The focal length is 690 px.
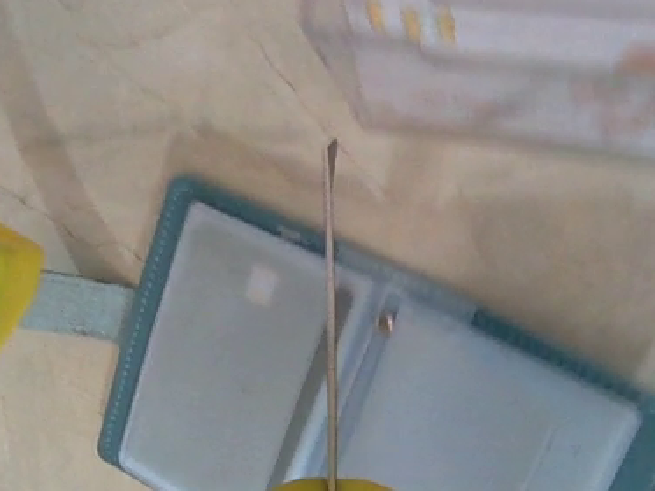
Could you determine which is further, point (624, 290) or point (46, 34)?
point (46, 34)

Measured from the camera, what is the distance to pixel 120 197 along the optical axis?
8.80 inches

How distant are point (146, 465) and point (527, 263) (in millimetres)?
135

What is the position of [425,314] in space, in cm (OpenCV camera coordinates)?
(2.7, 1.9, 18.8)

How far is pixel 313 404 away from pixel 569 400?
6.9 centimetres

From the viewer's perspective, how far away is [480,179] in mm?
181

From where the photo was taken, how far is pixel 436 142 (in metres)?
0.184

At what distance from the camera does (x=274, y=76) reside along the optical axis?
0.199 metres

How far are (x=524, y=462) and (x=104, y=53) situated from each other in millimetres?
175

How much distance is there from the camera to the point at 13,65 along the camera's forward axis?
9.17 inches

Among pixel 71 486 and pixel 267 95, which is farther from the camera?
pixel 71 486

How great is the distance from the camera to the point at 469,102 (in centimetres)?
18.0

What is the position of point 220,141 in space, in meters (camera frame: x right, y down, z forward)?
(-0.032, -0.031, 0.208)

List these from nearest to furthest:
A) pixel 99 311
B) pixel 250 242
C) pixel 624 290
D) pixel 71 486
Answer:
pixel 624 290 → pixel 250 242 → pixel 99 311 → pixel 71 486

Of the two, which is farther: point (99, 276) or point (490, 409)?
point (99, 276)

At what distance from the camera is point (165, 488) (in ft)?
0.714

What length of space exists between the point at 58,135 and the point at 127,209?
36 mm

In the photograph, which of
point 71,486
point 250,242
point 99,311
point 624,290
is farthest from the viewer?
point 71,486

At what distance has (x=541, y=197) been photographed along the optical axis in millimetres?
176

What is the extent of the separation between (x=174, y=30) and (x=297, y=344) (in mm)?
101

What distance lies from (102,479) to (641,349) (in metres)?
0.182

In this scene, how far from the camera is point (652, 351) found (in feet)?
0.561

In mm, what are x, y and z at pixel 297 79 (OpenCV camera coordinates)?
(-8, -47, 196)
